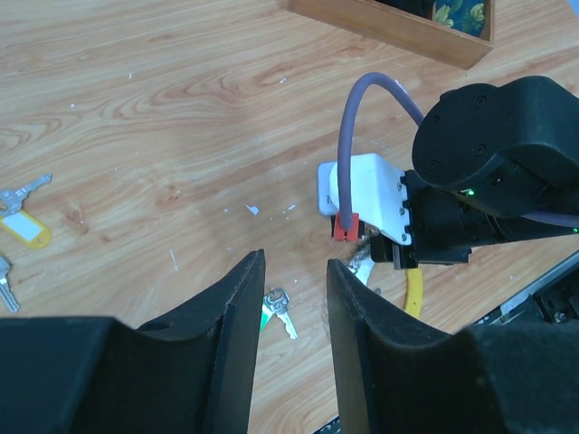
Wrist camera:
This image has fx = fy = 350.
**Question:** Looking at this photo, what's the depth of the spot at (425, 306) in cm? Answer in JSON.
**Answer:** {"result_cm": 40.0}

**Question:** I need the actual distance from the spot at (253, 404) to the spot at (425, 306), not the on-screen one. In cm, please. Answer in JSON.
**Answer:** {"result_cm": 21.3}

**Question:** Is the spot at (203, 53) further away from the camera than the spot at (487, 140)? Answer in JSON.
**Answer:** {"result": true}

